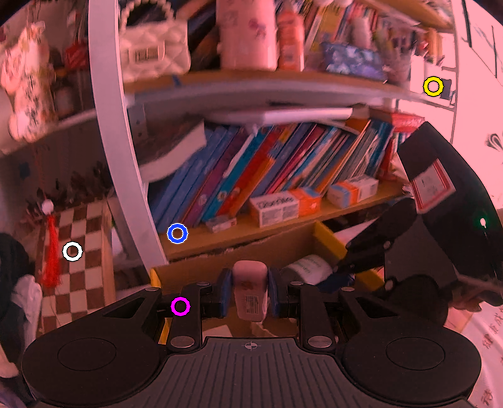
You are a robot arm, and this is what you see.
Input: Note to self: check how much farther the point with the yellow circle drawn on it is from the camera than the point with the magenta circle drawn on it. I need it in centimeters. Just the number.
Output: 33.7
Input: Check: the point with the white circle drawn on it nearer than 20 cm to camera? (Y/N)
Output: N
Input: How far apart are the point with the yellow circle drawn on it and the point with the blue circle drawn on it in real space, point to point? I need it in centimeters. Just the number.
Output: 75.1
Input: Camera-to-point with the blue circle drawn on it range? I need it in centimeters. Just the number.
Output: 44.7
